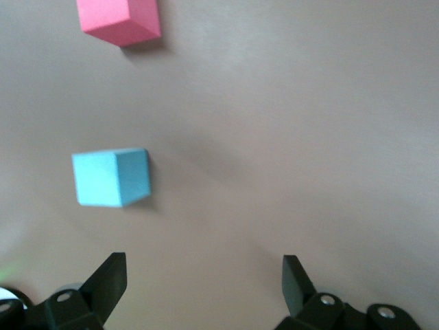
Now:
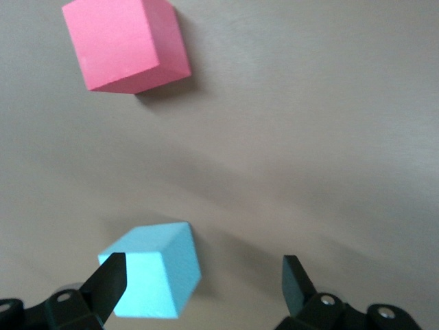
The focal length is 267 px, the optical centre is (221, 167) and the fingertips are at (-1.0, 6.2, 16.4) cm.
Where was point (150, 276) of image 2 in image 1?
[105, 172]
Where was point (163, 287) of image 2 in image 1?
[113, 181]
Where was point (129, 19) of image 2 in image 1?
out of view
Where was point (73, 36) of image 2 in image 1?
out of view
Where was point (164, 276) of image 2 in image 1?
[115, 173]
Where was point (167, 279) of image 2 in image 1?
[117, 176]
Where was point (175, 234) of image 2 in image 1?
[132, 151]
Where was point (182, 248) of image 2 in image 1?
[136, 163]
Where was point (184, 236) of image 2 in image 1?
[139, 156]
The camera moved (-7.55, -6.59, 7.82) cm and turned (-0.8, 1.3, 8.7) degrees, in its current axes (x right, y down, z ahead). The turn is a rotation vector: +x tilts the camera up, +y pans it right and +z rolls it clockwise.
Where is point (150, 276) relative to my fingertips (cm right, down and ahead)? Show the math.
Same point in image 1: (105, 172)
Lens distortion: small
Corrected for the turn = (105, 172) rotated by (0.8, -1.3, -8.7) degrees = (100, 186)
Parallax in y = 186 - 276 = -90 px
Pixels from centre = 186 - 167 = 19 px
Depth = (focal length · move down - pixels from centre · move ahead) / parallax = (267 · (-6.59) - 19 · 7.82) / (-90) = (-1759.53 - 148.58) / (-90) = -1908.11 / (-90) = 21.2 cm
Right of the camera = (x - centre x) · depth / focal length = (150 - 221) · 21.2 / 267 = -5.6 cm
Down from the camera = (y - centre y) · depth / focal length = (276 - 167) · 21.2 / 267 = 8.7 cm
Offset = (right, down, depth) - fingertips = (-5.6, 8.7, 21.2) - (-1.0, 6.2, 16.4) = (-4.6, 2.5, 4.8) cm
Between the fingers? no
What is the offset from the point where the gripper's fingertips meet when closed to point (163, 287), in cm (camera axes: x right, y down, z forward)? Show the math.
Same point in image 1: (113, 181)
Lens distortion: small
Corrected for the turn = (113, 181) rotated by (0.8, -1.3, -8.7) degrees = (109, 194)
Parallax in y = 194 - 287 = -93 px
Pixels from centre = 194 - 167 = 27 px
Depth = (focal length · move down - pixels from centre · move ahead) / parallax = (267 · (-6.59) - 27 · 7.82) / (-93) = (-1759.53 - 211.14) / (-93) = -1970.67 / (-93) = 21.2 cm
Right of the camera = (x - centre x) · depth / focal length = (163 - 221) · 21.2 / 267 = -4.6 cm
Down from the camera = (y - centre y) · depth / focal length = (287 - 167) · 21.2 / 267 = 9.5 cm
Offset = (right, down, depth) - fingertips = (-4.6, 9.5, 21.2) - (-1.0, 6.2, 16.4) = (-3.6, 3.3, 4.8) cm
Between the fingers? no
